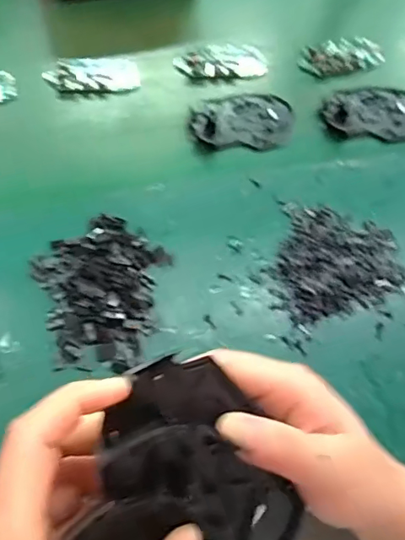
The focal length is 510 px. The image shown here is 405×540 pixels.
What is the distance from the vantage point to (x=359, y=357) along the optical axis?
45.6 cm

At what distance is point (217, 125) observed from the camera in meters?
0.543

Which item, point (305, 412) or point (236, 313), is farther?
point (236, 313)

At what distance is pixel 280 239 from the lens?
0.487 m

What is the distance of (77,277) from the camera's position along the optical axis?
1.401 feet

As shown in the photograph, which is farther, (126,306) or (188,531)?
(126,306)

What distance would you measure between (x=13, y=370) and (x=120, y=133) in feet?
0.873

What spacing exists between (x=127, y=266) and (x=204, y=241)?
79mm

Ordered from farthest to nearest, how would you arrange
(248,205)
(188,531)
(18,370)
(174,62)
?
(174,62), (248,205), (18,370), (188,531)

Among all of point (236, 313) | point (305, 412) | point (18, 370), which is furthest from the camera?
point (236, 313)

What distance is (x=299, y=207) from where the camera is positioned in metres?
0.505

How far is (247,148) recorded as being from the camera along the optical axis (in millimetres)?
539

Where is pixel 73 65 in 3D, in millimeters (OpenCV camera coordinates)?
(-145, -231, 552)

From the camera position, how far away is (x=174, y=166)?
51.4cm

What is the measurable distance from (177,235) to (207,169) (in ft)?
0.289

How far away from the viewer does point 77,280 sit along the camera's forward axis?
0.426 m

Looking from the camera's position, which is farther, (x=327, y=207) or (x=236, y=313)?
(x=327, y=207)

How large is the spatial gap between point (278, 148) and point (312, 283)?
160mm

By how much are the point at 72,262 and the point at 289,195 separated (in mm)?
224

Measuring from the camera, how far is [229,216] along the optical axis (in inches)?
19.38

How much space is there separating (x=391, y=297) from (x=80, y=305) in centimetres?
27.9

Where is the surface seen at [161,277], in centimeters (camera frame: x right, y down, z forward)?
(-3.8, 0.6, 45.2)

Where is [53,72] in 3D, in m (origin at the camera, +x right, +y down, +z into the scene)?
(-0.166, -0.219, 0.542)
